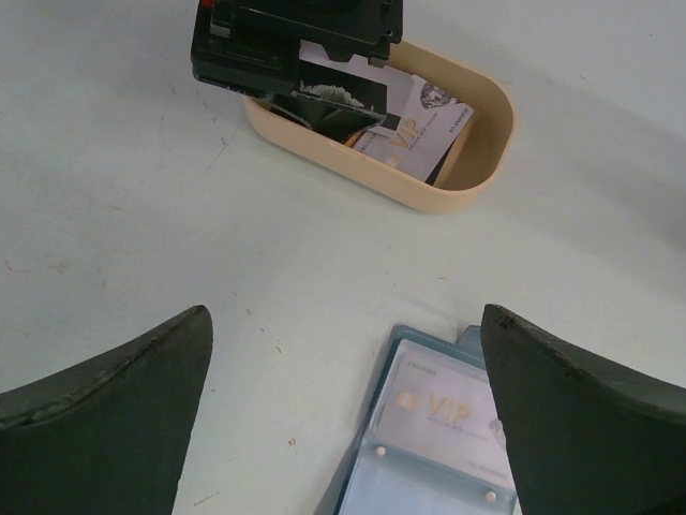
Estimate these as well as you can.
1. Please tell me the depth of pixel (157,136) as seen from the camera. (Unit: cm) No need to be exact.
It's about 34 cm away.
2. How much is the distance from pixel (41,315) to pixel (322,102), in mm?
~222 mm
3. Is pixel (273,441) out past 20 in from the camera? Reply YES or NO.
NO.
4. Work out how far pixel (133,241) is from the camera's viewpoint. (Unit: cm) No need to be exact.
Maybe 31 cm.
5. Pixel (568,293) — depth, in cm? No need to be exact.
Around 32 cm.
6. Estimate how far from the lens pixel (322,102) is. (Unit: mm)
It's 256 mm away.
